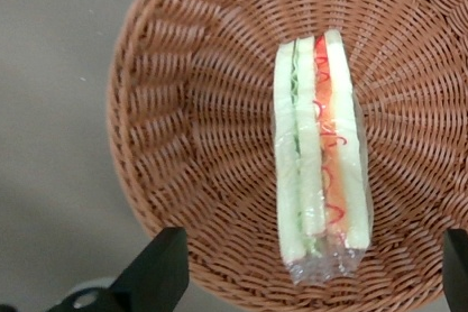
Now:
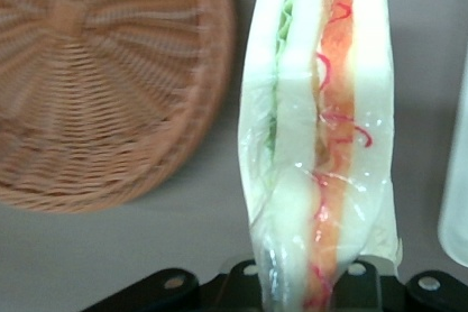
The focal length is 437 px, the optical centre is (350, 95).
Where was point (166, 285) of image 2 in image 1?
on the gripper
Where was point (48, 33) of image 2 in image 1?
hidden
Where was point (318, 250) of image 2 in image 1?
moved
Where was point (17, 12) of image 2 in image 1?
hidden
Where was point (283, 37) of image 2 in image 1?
moved
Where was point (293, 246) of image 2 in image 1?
moved
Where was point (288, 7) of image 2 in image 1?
moved
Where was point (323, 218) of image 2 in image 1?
moved
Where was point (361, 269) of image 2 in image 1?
on the gripper
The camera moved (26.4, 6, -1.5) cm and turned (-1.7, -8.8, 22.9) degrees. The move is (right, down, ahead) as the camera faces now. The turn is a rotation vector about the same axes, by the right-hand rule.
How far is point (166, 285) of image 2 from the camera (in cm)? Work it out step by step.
Match in image 1: it moves with the camera, so can't triangulate
Estimated depth ≈ 10.7 cm
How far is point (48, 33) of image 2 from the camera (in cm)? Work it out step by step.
Match in image 1: hidden, so can't triangulate
Estimated depth ≈ 34.7 cm
